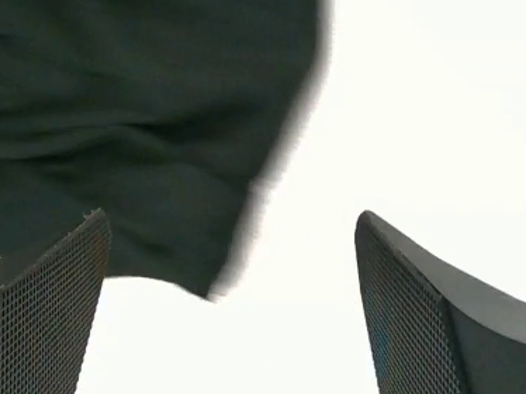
> How far forward of the tool tip is the shorts located at [85, 41], along the tool axis?
157mm
> Does the shorts located at [85, 41] lie left or right of the jaws?
left
